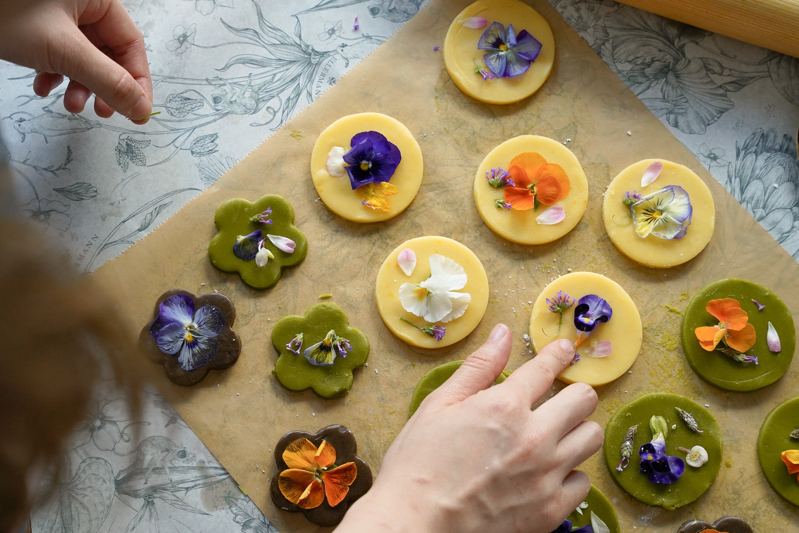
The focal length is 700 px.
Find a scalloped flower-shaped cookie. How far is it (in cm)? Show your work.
Location: (256, 239)
Endpoints: (215, 235), (307, 245)
Span in the image = sqrt((307 - 215)^2 + (245 - 235)^2) = 93 px
Actual span: about 5.1 cm
Depth = focal length * actual span / span in the image = 700 * 5.1 / 93 = 38.4 cm
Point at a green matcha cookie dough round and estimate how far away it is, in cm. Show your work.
Location: (673, 448)
Endpoints: (614, 413), (712, 483)
Span in the image = sqrt((712 - 614)^2 + (483 - 413)^2) = 120 px
Actual span: about 6.4 cm
Depth = focal length * actual span / span in the image = 700 * 6.4 / 120 = 37.3 cm
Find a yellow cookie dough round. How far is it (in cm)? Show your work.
Location: (342, 185)
Endpoints: (313, 180), (421, 152)
Span in the image = sqrt((421 - 313)^2 + (180 - 152)^2) = 112 px
Actual span: about 6.3 cm
Depth = focal length * actual span / span in the image = 700 * 6.3 / 112 = 39.4 cm
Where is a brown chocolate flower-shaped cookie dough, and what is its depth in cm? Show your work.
Location: (320, 474)
Endpoints: (279, 507), (356, 443)
Span in the image = sqrt((356 - 279)^2 + (507 - 443)^2) = 100 px
Actual span: about 5.2 cm
Depth = focal length * actual span / span in the image = 700 * 5.2 / 100 = 36.4 cm
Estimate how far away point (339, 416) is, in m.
0.377
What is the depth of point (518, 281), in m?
0.389
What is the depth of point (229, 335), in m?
0.380
